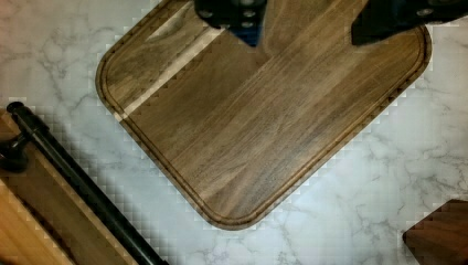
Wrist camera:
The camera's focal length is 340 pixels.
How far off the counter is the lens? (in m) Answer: It's 0.466 m up.
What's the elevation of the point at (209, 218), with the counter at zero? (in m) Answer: Its height is 0.019 m.
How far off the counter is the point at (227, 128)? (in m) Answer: It's 0.015 m up.
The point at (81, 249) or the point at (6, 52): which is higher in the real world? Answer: It's the point at (81, 249).
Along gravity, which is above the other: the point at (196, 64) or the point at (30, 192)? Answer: The point at (30, 192) is higher.
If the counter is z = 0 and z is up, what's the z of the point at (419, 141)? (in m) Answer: It's 0.000 m up.
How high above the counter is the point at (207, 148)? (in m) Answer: Its height is 0.015 m.
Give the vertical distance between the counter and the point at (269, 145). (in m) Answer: Its height is 0.015 m.
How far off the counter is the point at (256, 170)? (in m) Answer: It's 0.016 m up.
